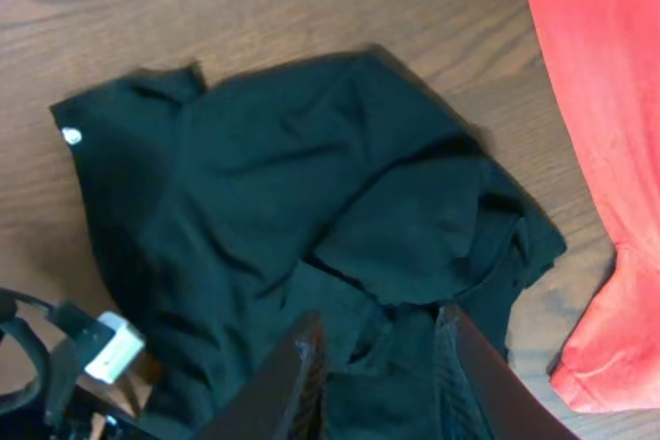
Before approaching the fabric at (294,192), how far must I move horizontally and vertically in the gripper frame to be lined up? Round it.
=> left 8 cm, then down 15 cm
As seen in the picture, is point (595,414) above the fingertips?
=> no
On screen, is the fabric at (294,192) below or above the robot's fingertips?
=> above
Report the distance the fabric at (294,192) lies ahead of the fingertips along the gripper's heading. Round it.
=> ~33 cm
